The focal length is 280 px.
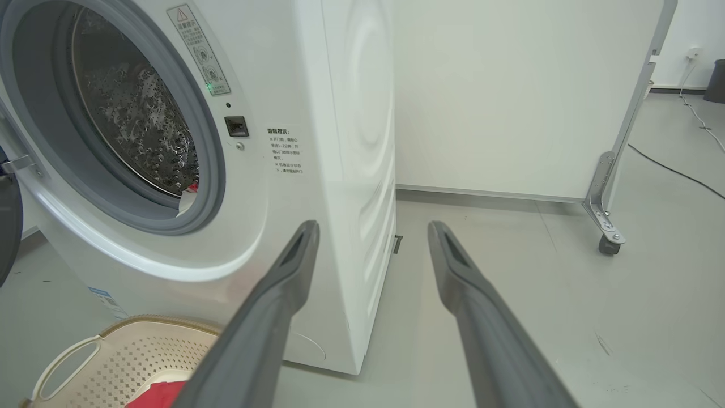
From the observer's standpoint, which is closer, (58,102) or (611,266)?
(58,102)

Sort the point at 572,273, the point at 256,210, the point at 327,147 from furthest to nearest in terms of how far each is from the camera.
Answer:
1. the point at 572,273
2. the point at 256,210
3. the point at 327,147

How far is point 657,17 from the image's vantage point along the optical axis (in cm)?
57.8

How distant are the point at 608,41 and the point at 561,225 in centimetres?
50.6

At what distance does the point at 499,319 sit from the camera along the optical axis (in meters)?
0.07

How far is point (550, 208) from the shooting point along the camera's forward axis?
95.4 centimetres

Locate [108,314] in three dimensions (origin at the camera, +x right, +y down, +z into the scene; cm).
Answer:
(-63.6, 23.2, 68.9)

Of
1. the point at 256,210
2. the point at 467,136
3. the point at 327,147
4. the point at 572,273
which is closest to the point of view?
the point at 327,147

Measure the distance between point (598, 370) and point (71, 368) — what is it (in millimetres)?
1094

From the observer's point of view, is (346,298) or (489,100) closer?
(346,298)

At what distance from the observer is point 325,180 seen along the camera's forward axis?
0.955 ft

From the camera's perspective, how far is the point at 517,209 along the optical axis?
0.97m

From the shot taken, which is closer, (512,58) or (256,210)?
(256,210)

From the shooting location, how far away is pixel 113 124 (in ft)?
1.51

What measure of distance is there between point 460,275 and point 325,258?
274 millimetres

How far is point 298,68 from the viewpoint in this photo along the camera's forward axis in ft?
0.77

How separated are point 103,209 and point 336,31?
45.4 cm

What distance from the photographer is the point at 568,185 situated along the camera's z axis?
0.83 m

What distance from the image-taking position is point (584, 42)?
25.31 inches

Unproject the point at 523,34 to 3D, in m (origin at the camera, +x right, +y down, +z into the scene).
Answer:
(0.410, -0.468, 0.668)

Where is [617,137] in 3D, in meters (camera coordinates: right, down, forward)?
(0.715, -0.235, 0.732)

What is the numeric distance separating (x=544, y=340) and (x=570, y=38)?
710 mm

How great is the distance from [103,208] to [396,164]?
754mm
